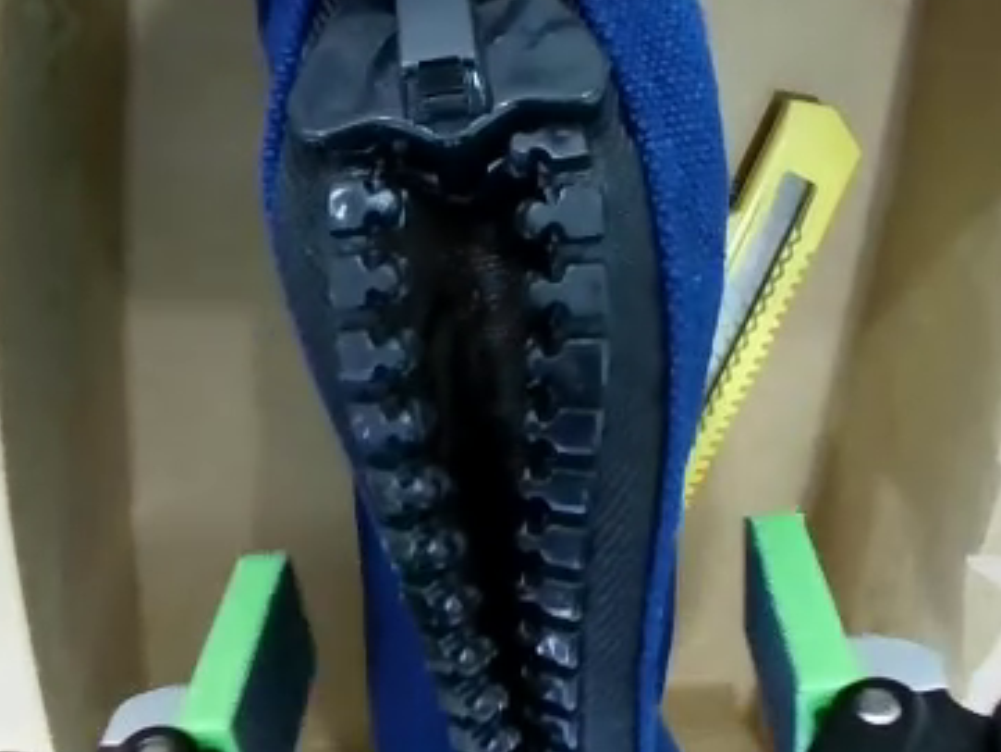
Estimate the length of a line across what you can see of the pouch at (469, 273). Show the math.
Physical size ≈ 5.1 cm
Opposite edges: (279, 263), (719, 287)
Size in the image = √((719 - 279)² + (287 - 263)²) = 441 px
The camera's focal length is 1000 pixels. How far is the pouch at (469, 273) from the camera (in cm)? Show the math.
Depth = focal length · physical size / size in the image = 1000 · 5.1 / 441 = 11.6 cm
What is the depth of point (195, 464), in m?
0.229
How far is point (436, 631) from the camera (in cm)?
11.9
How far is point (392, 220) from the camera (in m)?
0.104
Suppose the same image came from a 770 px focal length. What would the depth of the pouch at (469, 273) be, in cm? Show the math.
Depth = focal length · physical size / size in the image = 770 · 5.1 / 441 = 8.9 cm
